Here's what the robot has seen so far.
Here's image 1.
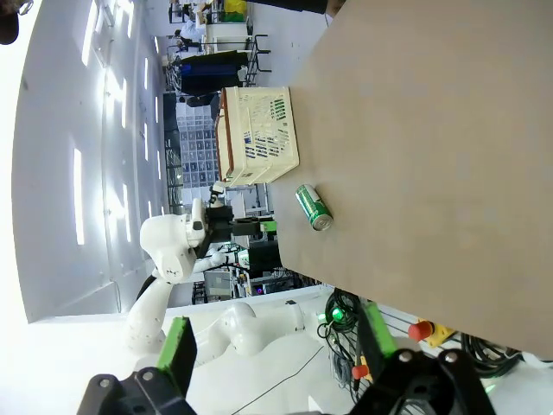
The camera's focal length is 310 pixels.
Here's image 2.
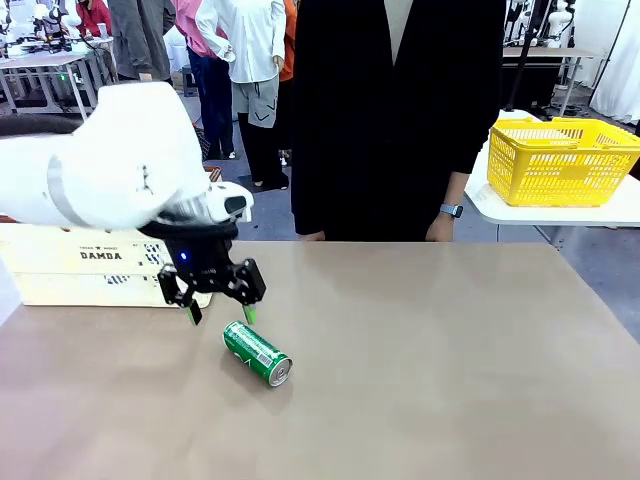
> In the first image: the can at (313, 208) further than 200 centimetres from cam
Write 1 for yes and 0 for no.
0
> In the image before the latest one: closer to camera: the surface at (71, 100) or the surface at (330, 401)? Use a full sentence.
Looking at the surface at (71, 100) and the surface at (330, 401), the camera sits closer to the surface at (330, 401).
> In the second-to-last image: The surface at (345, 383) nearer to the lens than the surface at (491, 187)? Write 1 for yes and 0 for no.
0
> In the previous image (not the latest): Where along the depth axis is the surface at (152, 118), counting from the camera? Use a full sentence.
Measured from the camera, the surface at (152, 118) is 534.9 centimetres away.
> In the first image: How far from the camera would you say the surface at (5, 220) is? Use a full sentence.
The surface at (5, 220) has a depth from the camera of 160.5 centimetres.
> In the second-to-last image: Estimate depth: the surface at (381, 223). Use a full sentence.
The camera sees the surface at (381, 223) at a depth of 53.8 centimetres.
